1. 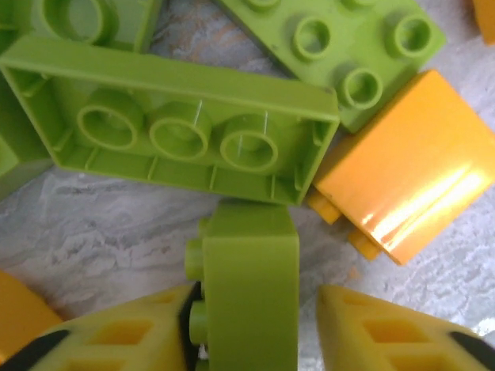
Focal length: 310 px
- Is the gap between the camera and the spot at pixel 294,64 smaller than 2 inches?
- no
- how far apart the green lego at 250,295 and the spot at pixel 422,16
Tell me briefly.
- The distance is about 2.8 inches.
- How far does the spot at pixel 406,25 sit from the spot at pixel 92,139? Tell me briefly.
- ~3.0 inches
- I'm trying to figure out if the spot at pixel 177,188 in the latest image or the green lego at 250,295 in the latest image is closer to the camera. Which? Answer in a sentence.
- The green lego at 250,295 in the latest image sits closer.
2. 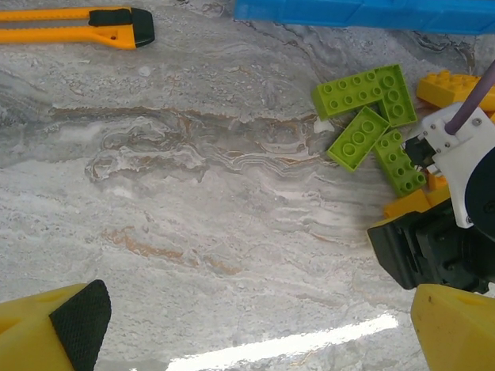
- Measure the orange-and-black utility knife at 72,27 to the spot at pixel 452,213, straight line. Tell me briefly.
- I get 13.5 inches.
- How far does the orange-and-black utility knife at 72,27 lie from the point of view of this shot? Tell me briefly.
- Its depth is about 10.8 inches.
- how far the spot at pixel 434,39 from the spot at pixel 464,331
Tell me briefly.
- Roughly 14.7 inches in a straight line.
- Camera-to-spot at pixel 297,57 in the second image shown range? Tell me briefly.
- Looks like 12.4 inches.
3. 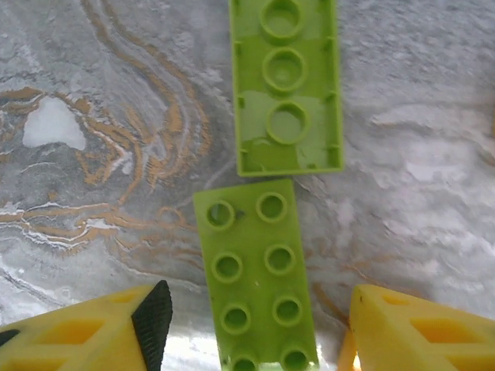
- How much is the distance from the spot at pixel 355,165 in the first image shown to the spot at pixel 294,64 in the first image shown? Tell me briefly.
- Close to 1.1 inches.
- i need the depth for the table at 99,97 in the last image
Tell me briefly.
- Roughly 4.2 inches from the viewpoint.
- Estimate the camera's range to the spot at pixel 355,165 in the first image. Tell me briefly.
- I'd say 2.9 inches.
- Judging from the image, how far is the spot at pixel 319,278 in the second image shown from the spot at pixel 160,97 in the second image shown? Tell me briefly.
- I get 8.9 inches.
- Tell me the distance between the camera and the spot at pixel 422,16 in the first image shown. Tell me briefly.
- It's about 2.7 inches away.
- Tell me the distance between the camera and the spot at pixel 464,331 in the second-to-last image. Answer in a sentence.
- The camera is 2.7 inches from the spot at pixel 464,331 in the second-to-last image.
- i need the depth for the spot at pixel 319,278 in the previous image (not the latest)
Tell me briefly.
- Looks like 11.5 inches.
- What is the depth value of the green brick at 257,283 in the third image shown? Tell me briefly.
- Depth: 3.8 inches.
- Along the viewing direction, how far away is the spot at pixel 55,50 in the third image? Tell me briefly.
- I'd say 4.2 inches.
